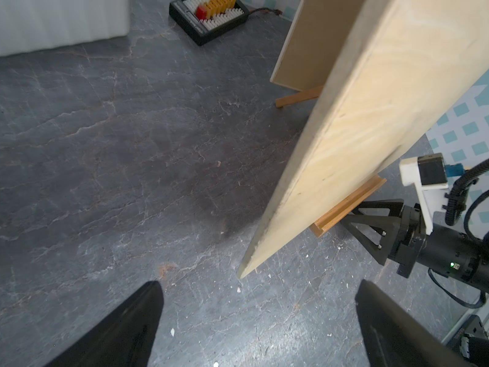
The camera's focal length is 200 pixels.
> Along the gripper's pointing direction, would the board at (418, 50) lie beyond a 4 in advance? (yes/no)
No
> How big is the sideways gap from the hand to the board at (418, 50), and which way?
It's 2.8 in right.
